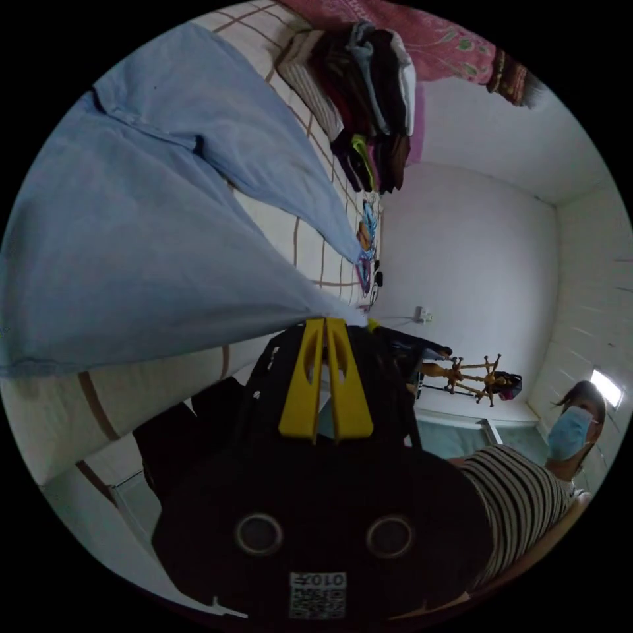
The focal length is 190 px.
How far back from the lens is pixel (430, 411)? I need it in metres. Round it.
From the viewpoint of this photo, pixel (430, 411) is 1.9m away.

I need the actual distance from pixel (374, 178) to pixel (169, 374), not the on-screen one. I need it in metres. Round it.
In the real scene, pixel (374, 178) and pixel (169, 374) are separated by 1.0m, point to point.

Does the camera see pixel (446, 291) at a greater distance than pixel (374, 178)? True or false?
True

For this image, is the camera closer to pixel (169, 374) or not, when compared with pixel (424, 267)? True or false?
True

Depth of pixel (466, 429) from the viewer? I need it in metres. Round it.
From the viewpoint of this photo, pixel (466, 429) is 1.6m away.

Where along the depth axis is pixel (407, 320), counting from the camera? I need it in metres. Round it.
Measured from the camera, pixel (407, 320) is 2.0m away.

Pixel (466, 429) from pixel (407, 320), distance? I need it in metres. Round it.
In the real scene, pixel (466, 429) and pixel (407, 320) are separated by 1.6m, point to point.

